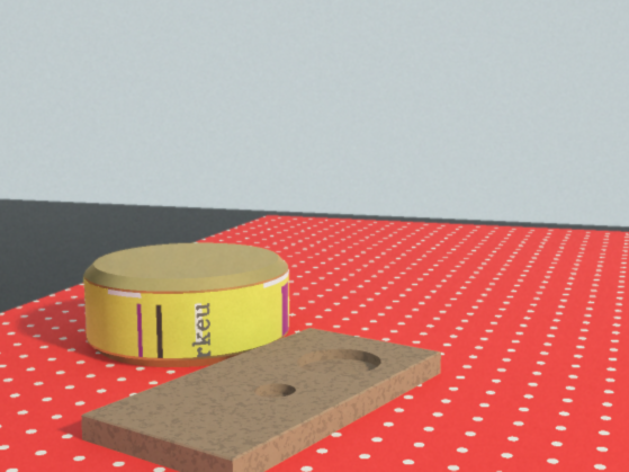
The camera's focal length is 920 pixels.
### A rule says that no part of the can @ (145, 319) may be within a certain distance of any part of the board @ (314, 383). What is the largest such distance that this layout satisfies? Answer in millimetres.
Roughly 7 millimeters

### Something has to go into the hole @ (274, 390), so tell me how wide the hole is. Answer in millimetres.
Roughly 14 millimeters

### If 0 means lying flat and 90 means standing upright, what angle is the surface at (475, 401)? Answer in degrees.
Roughly 0°

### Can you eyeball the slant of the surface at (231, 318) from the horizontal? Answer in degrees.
Roughly 90°

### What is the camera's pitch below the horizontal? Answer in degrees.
Roughly 10°

